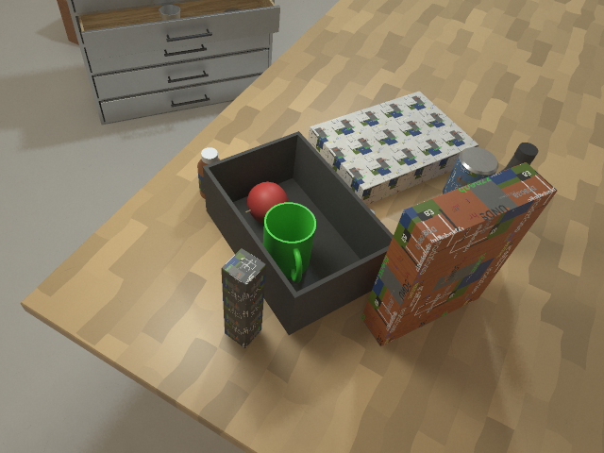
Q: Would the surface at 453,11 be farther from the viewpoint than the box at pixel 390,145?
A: Yes.
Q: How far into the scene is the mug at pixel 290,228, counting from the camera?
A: 35.4 inches.
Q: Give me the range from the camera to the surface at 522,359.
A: 32.8 inches.
